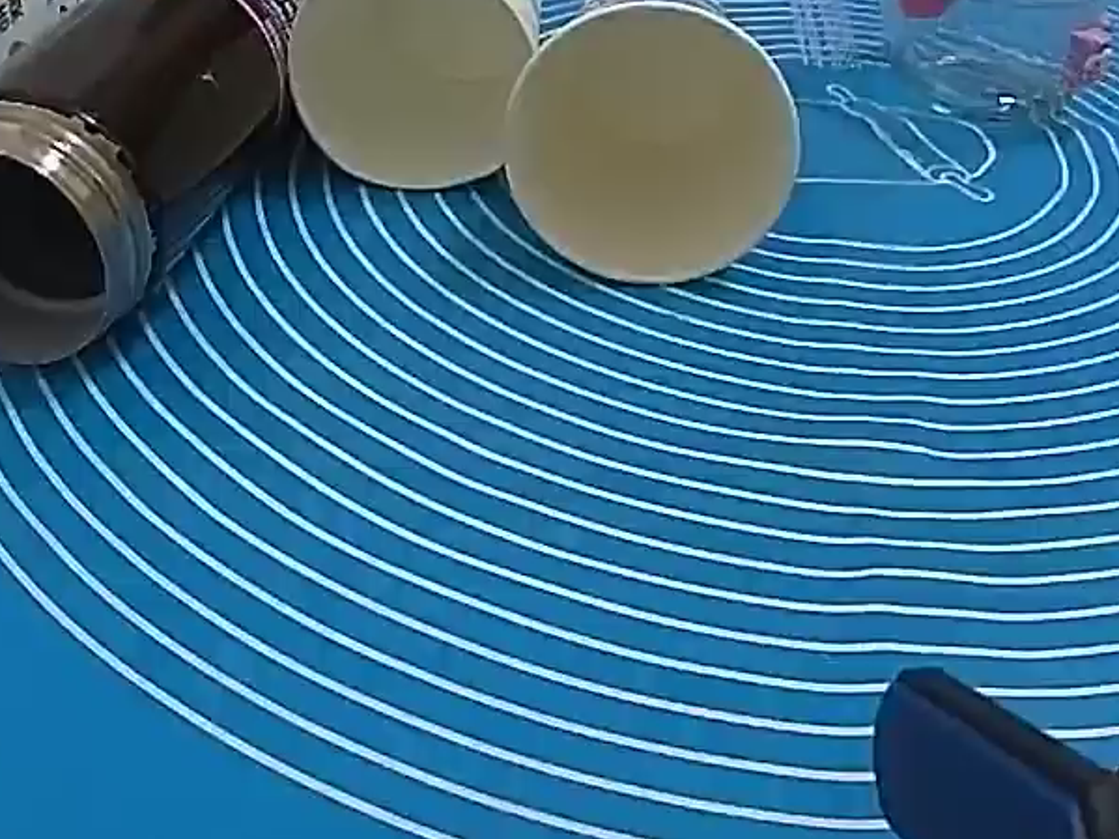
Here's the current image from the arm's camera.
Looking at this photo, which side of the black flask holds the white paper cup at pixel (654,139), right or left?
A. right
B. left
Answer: A
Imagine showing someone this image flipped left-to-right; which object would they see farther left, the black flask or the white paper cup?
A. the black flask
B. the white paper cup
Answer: B
